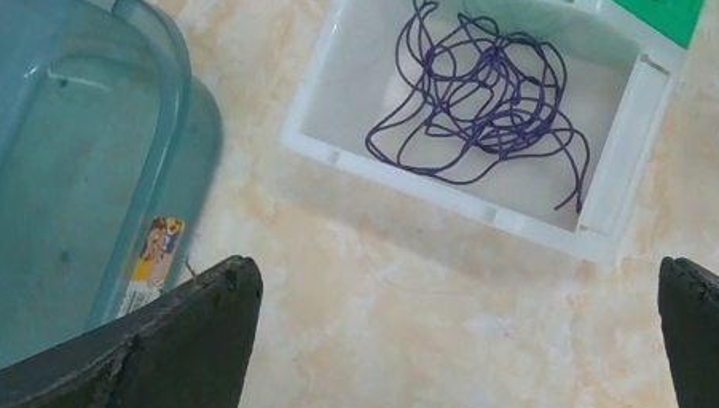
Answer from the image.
Between pixel x=697, y=321 and pixel x=21, y=169, how much farther out is the latter?
1: 8.7 inches 2: 2.1 inches 3: 17.5 inches 4: 4.3 inches
3
Between pixel x=198, y=343 and pixel x=654, y=294, how much farther out is the latter?
1: 15.7 inches 2: 9.3 inches
2
Camera-to-pixel x=333, y=26 range?
1: 43.1 inches 2: 14.6 inches 3: 74.1 inches 4: 25.0 inches
2
Would you say pixel x=612, y=373 lies more than 20 inches from where the camera is?
1: No 2: Yes
1
So how far is pixel x=333, y=26 from pixel x=654, y=294?
1: 4.2 inches 2: 8.8 inches
2
How far from the camera would you say pixel x=436, y=174 is?
1: 11.0 inches 2: 15.9 inches
2
